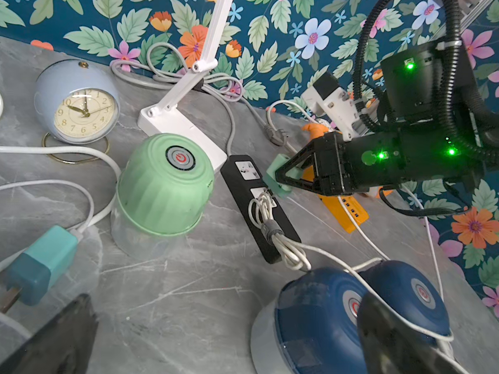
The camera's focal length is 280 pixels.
The clock or the green grinder: which one is nearer the fingertips?
=> the green grinder
Is the teal adapter left or right of the gripper, and by how much? Roughly is fine.
=> left by 6 inches
After going 1.6 inches forward, am I still short of the teal adapter? Reply YES or NO.
=> YES
